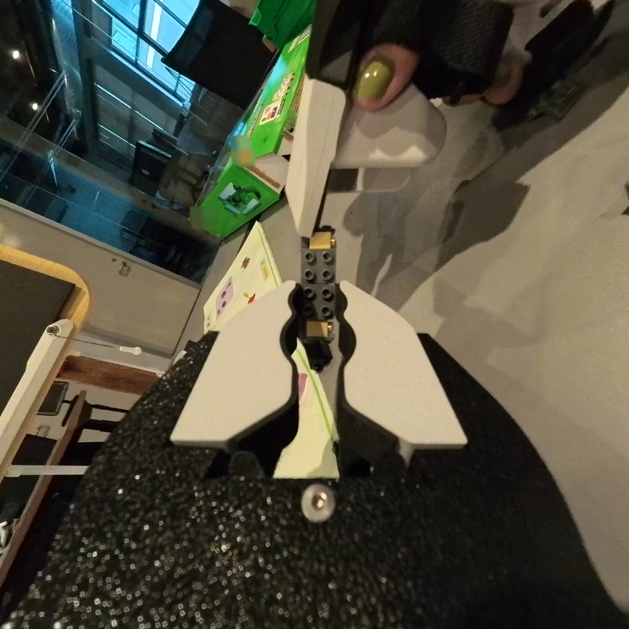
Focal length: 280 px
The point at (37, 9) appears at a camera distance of 10.1ft.
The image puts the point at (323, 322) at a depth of 0.4ft.
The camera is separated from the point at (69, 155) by 10.3ft.
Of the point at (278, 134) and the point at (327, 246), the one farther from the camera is the point at (278, 134).
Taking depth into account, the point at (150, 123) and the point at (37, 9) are 4.7ft apart.
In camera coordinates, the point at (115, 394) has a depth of 10.5ft.
